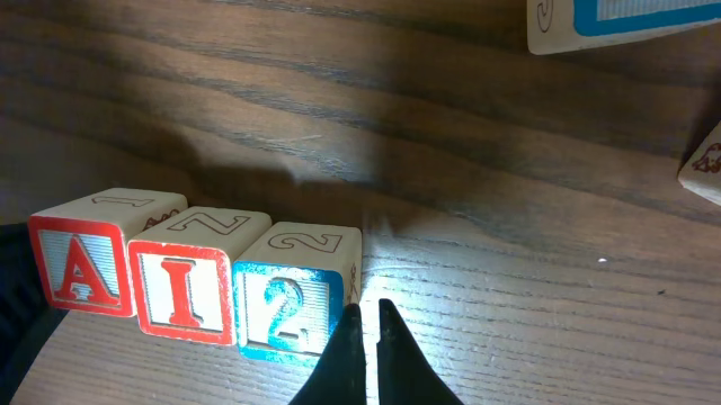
<question>how far is the block located at (184, 252) in front of gripper along the direction its pointing
Use meters.</question>
<answer>0.008</answer>
<question>Does the cube located at (296, 271) lie on the left-hand or right-hand side of the gripper?</question>
<answer>left</answer>
<question>lateral offset of the block located at (184, 252) from the gripper fingers (meters)? Positive means left.</question>
<answer>+0.045</answer>
<question>in gripper frame, up/down to the block located at (184, 252) (meters)? Use signs: + is down.</question>
<answer>-0.020</answer>
